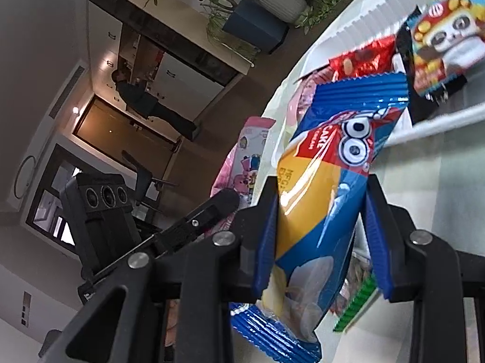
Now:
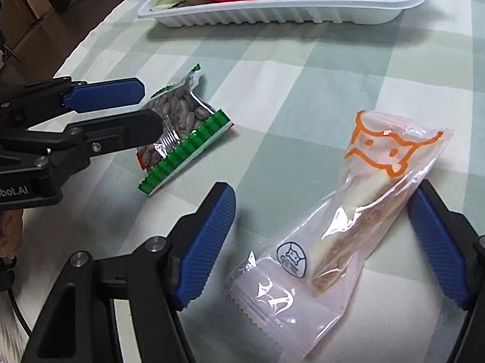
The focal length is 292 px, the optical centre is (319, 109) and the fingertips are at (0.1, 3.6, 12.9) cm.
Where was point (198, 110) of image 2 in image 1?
[362, 263]
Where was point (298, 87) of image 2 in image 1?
[438, 216]
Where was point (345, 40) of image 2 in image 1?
[465, 145]
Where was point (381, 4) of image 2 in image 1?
out of view
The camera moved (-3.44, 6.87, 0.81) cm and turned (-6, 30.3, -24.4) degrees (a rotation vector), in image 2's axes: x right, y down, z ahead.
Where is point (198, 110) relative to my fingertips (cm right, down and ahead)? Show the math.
In image 1: (362, 263)
Lens distortion: too large to triangulate
Estimated depth ≈ 15.4 cm
Right of the camera ≈ -6.8 cm
Down from the camera ≈ 0.1 cm
From the fingertips = (right, down, depth) - fingertips = (-6.8, 0.1, 15.4) - (0.1, 3.6, 12.9) = (-6.9, -3.5, 2.5) cm
If I closed now, would that point be between the fingertips? no
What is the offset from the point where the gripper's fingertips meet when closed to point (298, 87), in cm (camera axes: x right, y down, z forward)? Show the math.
In image 1: (438, 216)
Lens distortion: too large to triangulate
Estimated depth ≈ 17.4 cm
Right of the camera = (x - centre x) · depth / focal length = (298 - 319) · 17.4 / 292 = -1.3 cm
Down from the camera = (y - centre y) · depth / focal length = (87 - 109) · 17.4 / 292 = -1.3 cm
From the fingertips = (right, down, depth) - fingertips = (-1.3, -1.3, 17.4) - (0.1, 3.6, 12.9) = (-1.4, -4.9, 4.5) cm
If I closed now, would that point be between the fingertips? no
